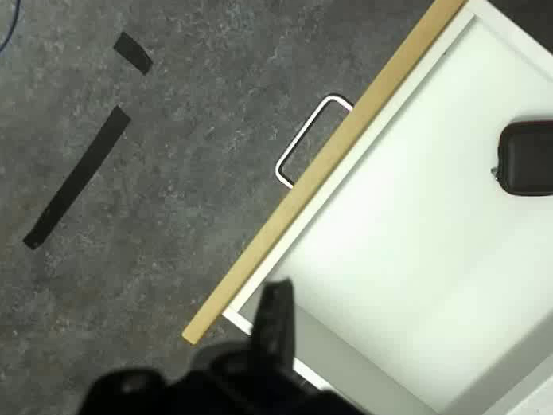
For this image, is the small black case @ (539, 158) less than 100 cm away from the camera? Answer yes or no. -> Yes
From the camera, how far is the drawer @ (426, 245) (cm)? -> 61.9 cm
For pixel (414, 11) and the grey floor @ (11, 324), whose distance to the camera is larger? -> The grey floor @ (11, 324)
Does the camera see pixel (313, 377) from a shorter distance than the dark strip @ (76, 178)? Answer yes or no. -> Yes
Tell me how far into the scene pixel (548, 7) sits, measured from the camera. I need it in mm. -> 1148 mm
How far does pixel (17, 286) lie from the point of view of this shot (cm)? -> 169.1 cm
